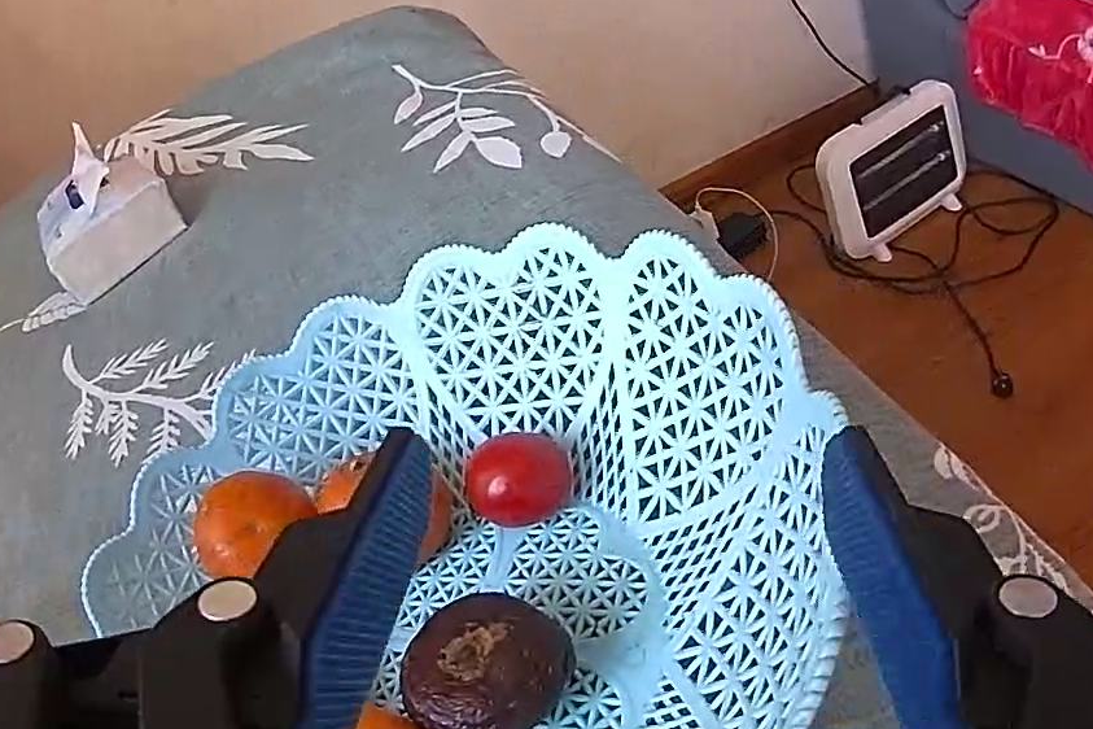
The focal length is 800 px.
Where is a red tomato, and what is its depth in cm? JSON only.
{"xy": [516, 479], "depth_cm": 21.1}
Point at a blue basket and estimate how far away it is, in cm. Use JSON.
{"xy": [690, 579], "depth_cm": 18.4}
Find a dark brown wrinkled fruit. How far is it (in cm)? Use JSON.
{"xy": [488, 666], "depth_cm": 16.0}
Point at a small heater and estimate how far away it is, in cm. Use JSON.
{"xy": [899, 162], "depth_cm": 134.6}
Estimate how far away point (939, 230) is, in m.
1.40
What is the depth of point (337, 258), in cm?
38.2
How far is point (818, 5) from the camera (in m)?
1.64
